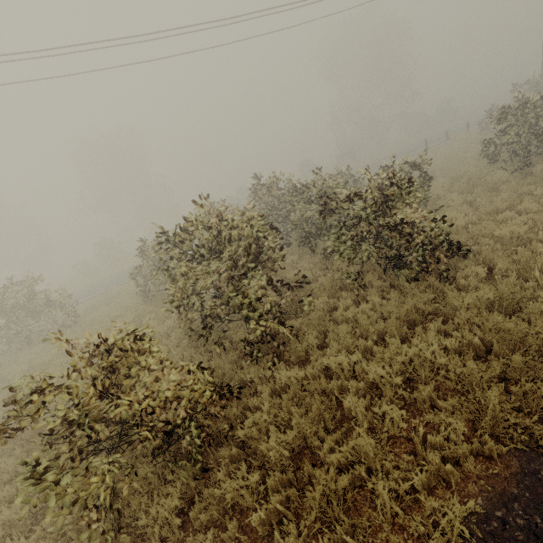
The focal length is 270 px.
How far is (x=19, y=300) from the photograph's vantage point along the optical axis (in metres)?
13.0

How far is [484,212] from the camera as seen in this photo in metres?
8.45

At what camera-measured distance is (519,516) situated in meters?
2.79

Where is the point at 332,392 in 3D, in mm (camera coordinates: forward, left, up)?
(4875, -1089, -2171)

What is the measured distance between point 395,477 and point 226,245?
180 inches

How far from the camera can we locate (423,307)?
5.48 meters

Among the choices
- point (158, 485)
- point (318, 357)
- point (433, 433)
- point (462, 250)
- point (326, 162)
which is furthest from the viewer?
point (326, 162)

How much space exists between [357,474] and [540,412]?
246 cm

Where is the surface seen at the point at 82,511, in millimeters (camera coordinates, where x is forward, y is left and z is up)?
(4098, 2849, -3617)

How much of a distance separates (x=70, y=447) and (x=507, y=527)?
4811mm

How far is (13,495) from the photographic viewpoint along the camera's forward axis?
5.19 meters

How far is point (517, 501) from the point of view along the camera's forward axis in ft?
9.47

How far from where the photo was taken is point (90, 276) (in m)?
31.4

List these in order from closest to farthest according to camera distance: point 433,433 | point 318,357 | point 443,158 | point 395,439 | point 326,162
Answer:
point 433,433 → point 395,439 → point 318,357 → point 443,158 → point 326,162

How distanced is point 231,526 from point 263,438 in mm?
1085

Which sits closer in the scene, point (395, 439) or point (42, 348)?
point (395, 439)

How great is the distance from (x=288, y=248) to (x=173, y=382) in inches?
380

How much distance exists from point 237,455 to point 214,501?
651mm

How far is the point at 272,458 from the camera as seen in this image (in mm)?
3729

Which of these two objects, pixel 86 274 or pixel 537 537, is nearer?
pixel 537 537

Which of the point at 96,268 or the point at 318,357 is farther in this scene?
the point at 96,268
